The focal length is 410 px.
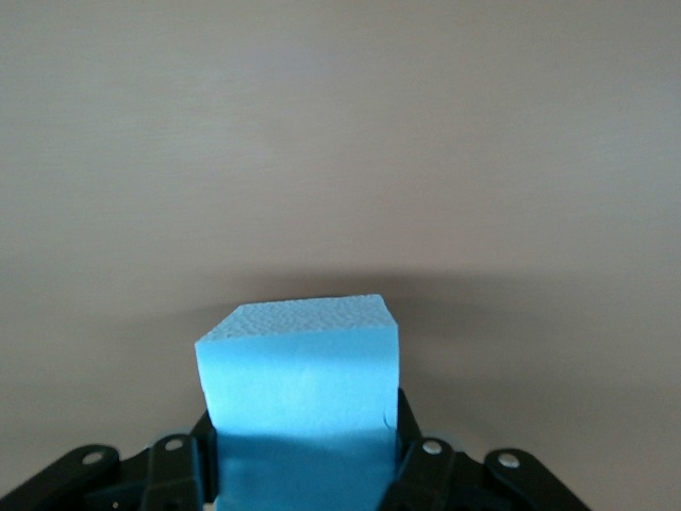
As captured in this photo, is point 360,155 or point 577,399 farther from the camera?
point 577,399

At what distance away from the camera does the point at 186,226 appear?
0.624 ft

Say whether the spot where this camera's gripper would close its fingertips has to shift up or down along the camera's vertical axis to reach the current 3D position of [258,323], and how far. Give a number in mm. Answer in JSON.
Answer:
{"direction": "up", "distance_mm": 38}

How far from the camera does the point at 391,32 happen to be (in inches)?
7.46

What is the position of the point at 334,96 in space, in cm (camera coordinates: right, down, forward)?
(-0.4, -7.4, 19.0)

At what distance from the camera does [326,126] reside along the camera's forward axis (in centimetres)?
19.1

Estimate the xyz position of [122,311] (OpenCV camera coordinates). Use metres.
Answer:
(-0.103, 0.025, 0.192)

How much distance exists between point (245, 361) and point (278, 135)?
0.11 meters

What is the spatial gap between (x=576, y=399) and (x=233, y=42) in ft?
0.81

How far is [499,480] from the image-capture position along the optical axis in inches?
3.90

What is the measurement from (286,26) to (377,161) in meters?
0.07

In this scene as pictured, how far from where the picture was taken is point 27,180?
0.18 meters

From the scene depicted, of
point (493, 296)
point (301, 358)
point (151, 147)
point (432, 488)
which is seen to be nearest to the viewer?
point (432, 488)

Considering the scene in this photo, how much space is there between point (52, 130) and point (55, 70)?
2.6 cm

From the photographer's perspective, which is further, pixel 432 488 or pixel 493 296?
pixel 493 296

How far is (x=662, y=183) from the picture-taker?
0.681ft

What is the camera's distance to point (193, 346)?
19.6cm

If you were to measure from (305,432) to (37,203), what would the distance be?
0.524 feet

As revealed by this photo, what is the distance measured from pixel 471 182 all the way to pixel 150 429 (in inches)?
7.74

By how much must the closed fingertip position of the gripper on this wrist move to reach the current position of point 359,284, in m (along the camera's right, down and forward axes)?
(0.018, -0.046, 0.036)

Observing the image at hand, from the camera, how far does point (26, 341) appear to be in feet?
0.62

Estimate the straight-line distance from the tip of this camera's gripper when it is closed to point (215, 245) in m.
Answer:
0.09

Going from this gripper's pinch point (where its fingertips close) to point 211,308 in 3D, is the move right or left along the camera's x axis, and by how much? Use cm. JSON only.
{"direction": "left", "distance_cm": 5.2}

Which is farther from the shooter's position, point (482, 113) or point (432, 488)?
point (482, 113)

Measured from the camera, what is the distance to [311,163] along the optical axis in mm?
192

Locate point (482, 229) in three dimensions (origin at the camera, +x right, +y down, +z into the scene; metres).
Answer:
(0.069, -0.014, 0.202)

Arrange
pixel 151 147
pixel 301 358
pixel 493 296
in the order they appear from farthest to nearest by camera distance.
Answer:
pixel 493 296
pixel 151 147
pixel 301 358
